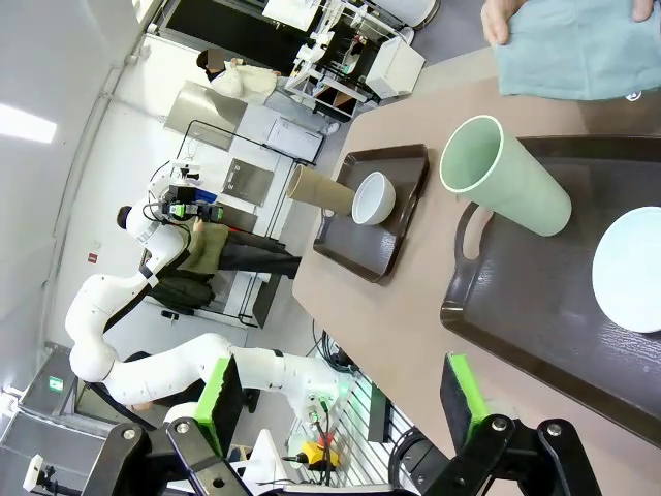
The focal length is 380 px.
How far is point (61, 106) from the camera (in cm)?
278.8
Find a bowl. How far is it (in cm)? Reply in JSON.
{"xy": [373, 206], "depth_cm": 75.4}
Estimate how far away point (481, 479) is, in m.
0.073
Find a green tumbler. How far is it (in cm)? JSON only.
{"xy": [531, 200], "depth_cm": 34.9}
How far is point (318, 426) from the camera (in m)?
0.921
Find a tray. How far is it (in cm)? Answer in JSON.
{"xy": [366, 250], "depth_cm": 80.3}
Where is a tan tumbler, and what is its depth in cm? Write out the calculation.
Position in the image: (308, 186)
Edges: (317, 206), (326, 176)
Span in the image = √((326 - 317)² + (206 - 176)²) = 31 px
Actual span ≈ 7.4 cm
Distance from the camera = focal length · actual span / span in the image = 380 · 7.4 / 31 = 90.7 cm
